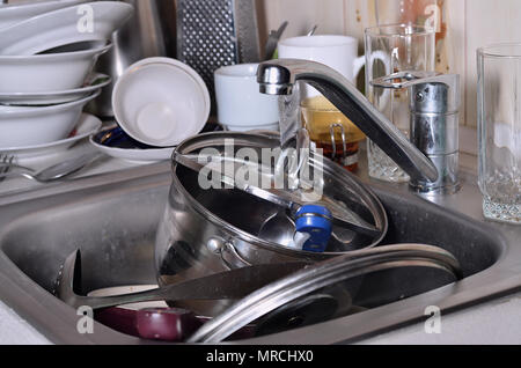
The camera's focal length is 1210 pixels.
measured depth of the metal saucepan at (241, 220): 117 cm
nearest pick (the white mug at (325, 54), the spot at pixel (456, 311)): the spot at pixel (456, 311)
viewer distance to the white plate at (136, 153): 135 cm
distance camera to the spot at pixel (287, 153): 109 cm
